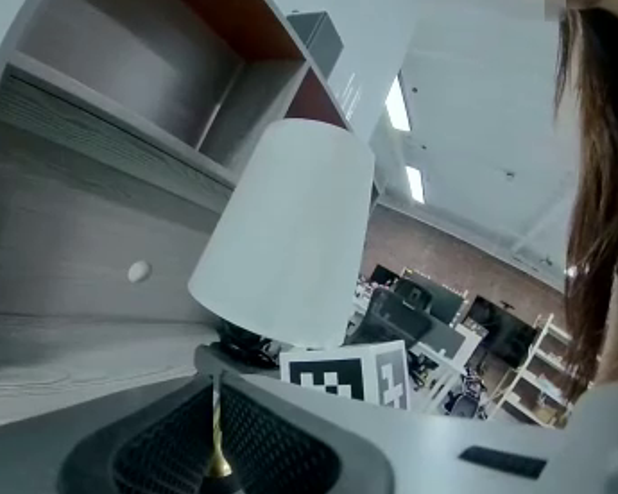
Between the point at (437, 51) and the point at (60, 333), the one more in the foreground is the point at (60, 333).
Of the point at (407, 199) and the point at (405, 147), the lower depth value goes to the point at (405, 147).
